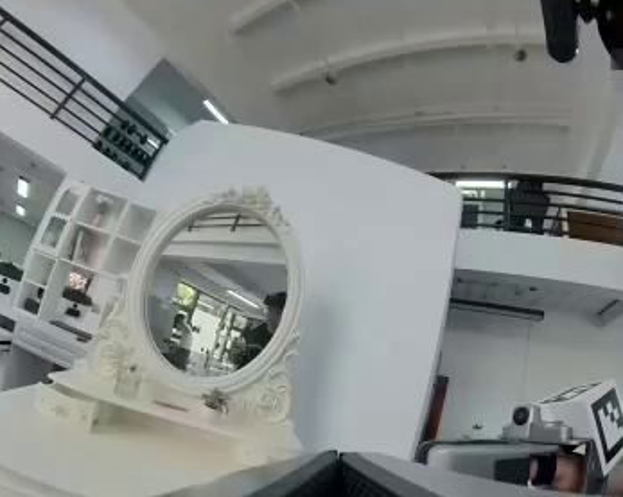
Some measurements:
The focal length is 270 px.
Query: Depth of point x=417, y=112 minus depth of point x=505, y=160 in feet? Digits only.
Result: 2.2
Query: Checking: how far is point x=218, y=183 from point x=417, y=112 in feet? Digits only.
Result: 14.5
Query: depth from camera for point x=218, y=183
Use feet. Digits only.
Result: 7.6
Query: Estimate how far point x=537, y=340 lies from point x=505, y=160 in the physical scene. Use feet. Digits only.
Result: 10.8
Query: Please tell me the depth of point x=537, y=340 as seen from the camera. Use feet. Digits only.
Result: 8.8
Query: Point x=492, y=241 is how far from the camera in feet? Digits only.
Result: 8.8
